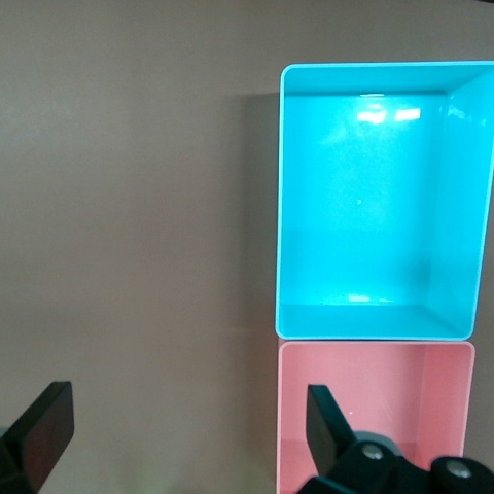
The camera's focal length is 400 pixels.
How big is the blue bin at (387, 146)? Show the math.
Real span ≈ 32.1 cm
Opposite edges: (387, 338), (393, 63)
Span in the image = √((393 - 387)² + (338 - 63)²) = 275 px
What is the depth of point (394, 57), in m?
0.518
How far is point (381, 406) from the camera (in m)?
0.611
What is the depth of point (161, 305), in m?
0.598
